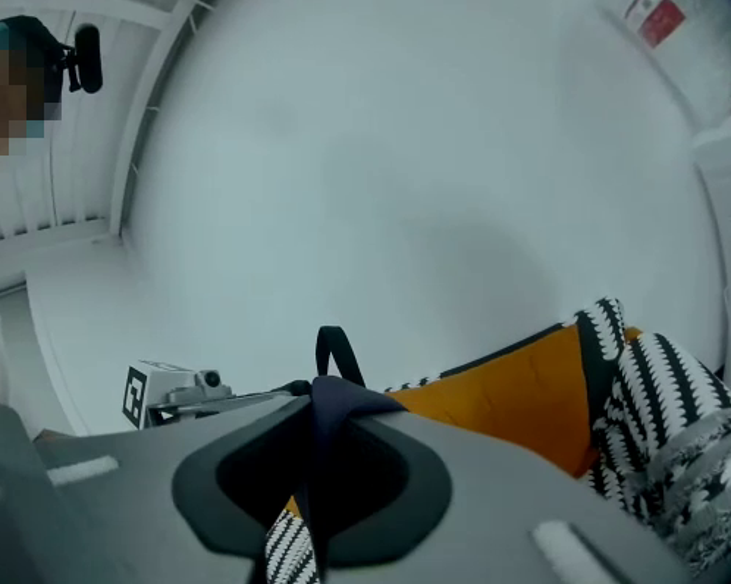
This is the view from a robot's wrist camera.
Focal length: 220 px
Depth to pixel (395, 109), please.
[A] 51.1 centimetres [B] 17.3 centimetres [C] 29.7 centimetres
A
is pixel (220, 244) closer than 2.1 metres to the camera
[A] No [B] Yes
B
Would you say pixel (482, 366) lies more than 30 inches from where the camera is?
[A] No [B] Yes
A
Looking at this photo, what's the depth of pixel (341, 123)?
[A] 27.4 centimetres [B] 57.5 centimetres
B
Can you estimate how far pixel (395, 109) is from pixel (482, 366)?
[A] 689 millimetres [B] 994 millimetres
A
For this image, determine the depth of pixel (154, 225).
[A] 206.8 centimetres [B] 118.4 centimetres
B
